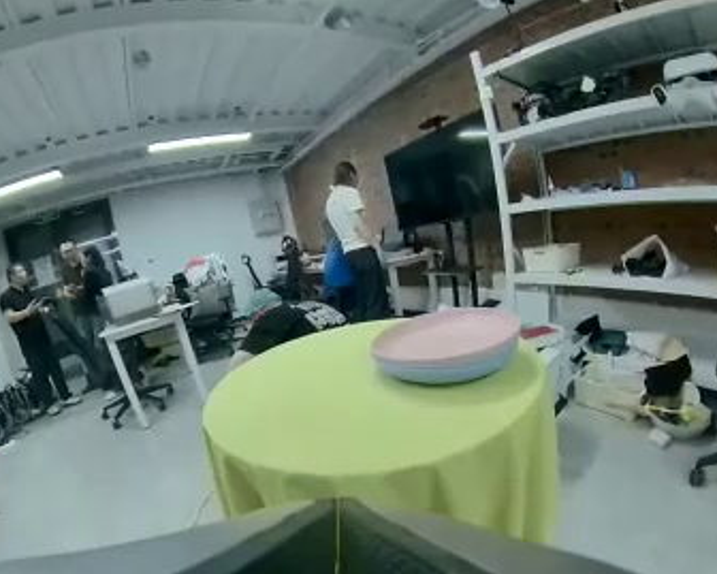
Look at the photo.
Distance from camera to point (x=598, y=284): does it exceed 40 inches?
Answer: yes
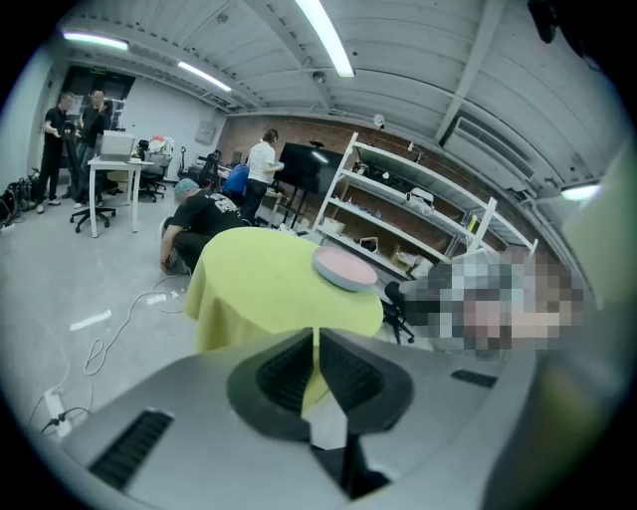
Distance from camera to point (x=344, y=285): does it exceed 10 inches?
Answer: yes
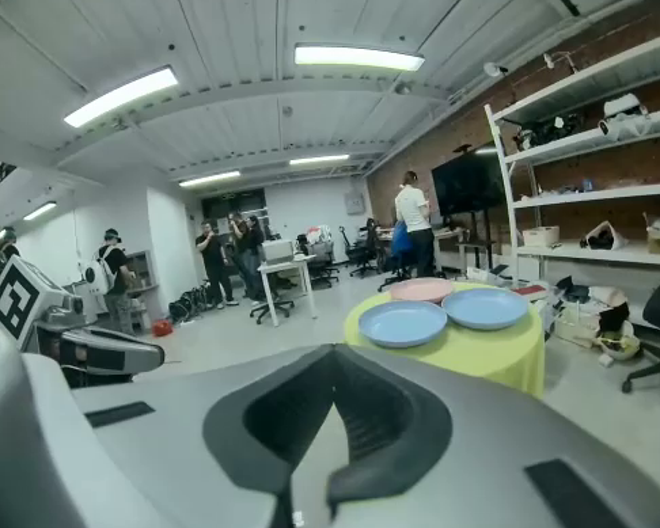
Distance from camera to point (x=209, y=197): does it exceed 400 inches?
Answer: no
